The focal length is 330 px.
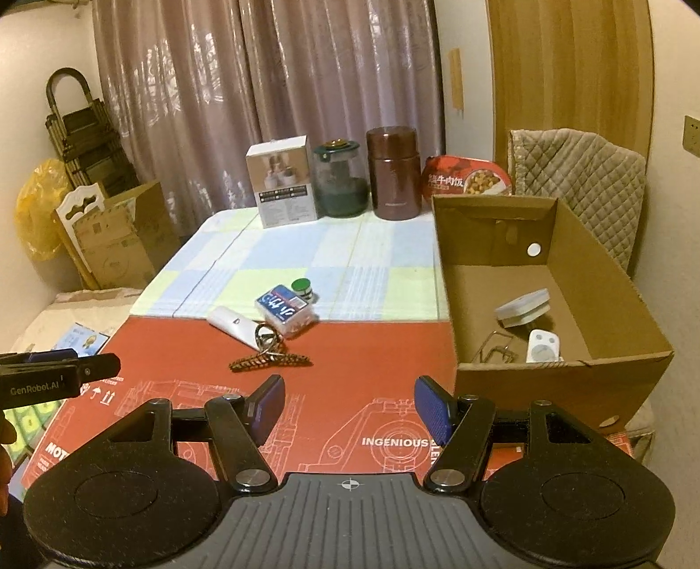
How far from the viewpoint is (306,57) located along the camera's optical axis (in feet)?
4.32

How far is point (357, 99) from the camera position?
1388 mm

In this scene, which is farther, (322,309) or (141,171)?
(141,171)

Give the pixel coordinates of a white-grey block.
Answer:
(524, 309)

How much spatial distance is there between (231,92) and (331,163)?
1.17 m

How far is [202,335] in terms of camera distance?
487 mm

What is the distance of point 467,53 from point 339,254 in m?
0.73

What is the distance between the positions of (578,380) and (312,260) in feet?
1.62

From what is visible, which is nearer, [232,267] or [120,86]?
[232,267]

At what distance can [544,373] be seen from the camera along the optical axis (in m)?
0.21

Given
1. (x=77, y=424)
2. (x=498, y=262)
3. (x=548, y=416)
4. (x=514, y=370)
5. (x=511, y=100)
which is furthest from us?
(x=511, y=100)

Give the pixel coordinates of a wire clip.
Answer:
(495, 351)

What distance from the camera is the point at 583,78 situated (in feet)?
1.78

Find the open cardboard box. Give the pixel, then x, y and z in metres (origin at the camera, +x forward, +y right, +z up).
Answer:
[551, 391], at (0.218, 0.160, -0.082)

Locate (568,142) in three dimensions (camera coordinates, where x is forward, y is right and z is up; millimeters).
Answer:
(610, 516, 345)

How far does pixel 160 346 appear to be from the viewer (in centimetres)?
47.3

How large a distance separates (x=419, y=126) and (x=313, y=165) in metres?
1.00

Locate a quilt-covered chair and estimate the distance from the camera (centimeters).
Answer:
(586, 187), 64.4 centimeters

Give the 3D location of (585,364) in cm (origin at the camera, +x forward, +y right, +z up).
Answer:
(19.8, 17.6, -5.7)

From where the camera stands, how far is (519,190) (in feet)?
2.24

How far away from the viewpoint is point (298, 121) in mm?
1453
